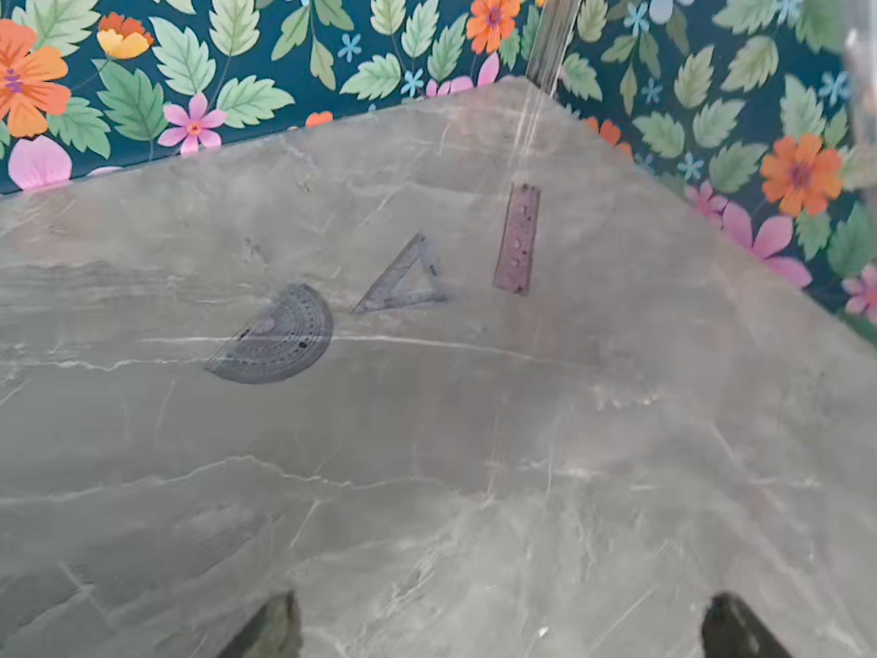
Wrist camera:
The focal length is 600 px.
In the image, the sideways direction toward the protractor at (279, 339) for the gripper is left.
To align with the gripper, the set square at (403, 282) must be shifted in the image frame to the right.
